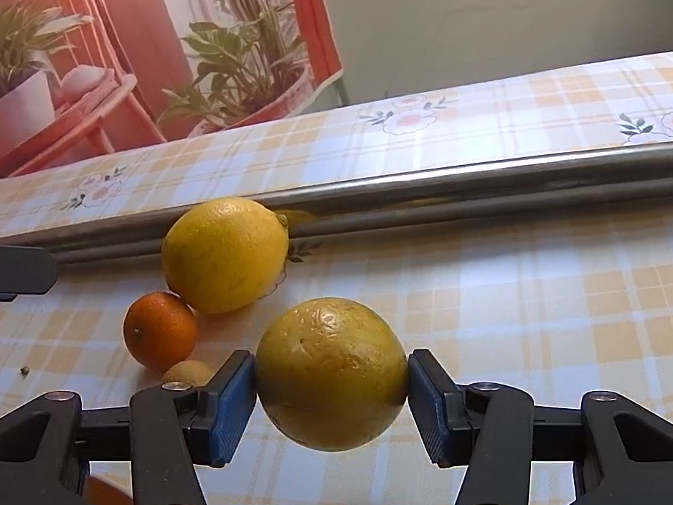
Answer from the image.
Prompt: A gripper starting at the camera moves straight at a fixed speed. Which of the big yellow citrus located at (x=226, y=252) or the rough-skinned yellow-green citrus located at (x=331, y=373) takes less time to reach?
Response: The rough-skinned yellow-green citrus.

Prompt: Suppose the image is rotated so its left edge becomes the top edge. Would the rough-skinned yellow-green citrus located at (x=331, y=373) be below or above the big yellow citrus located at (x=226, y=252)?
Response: Below.

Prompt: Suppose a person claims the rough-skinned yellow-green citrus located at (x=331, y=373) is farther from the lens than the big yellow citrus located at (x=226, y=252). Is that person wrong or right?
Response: Wrong.

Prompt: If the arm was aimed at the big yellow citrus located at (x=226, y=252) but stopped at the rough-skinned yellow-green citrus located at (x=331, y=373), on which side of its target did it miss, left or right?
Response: Right.

